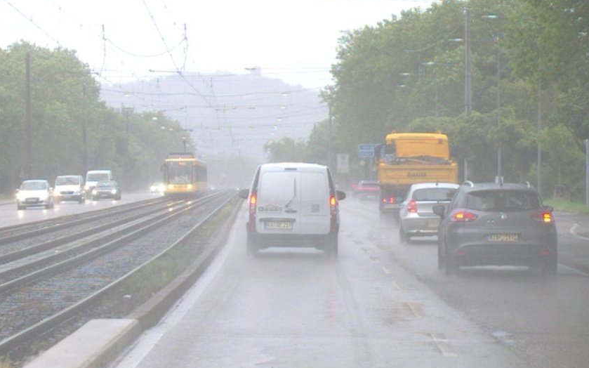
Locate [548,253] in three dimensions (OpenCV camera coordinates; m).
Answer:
(3.78, 1.02, 35.70)

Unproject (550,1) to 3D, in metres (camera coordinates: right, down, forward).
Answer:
(5.63, -3.99, 52.85)

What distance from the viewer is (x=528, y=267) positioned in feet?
119

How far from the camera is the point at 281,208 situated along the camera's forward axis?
4445 centimetres

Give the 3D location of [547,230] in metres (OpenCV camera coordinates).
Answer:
(3.78, 0.68, 35.79)

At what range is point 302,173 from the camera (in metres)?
44.5

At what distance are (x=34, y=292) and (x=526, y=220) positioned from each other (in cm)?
755

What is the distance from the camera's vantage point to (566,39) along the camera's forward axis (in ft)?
174

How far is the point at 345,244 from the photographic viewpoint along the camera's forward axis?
1747 inches

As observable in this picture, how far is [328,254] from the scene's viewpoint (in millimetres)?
44399

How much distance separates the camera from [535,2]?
5612 centimetres

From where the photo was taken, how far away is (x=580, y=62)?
52568mm

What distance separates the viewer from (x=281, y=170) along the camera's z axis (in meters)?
44.4
